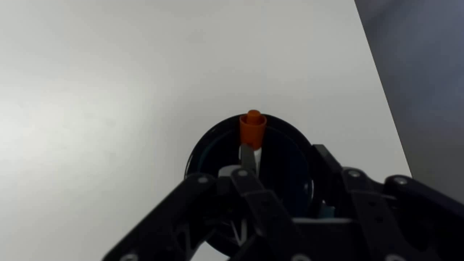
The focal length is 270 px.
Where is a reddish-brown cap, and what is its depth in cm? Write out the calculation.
Location: (253, 120)
Endpoints: (240, 129), (264, 129)
Apparent size = 264 - 240 = 24 px
Real size ~ 1.7 cm
Distance from the camera = focal length * real size / apparent size = 270 * 1.7 / 24 = 19.1 cm
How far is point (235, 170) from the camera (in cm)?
12.8
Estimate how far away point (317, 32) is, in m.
0.341
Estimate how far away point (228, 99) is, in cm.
29.7
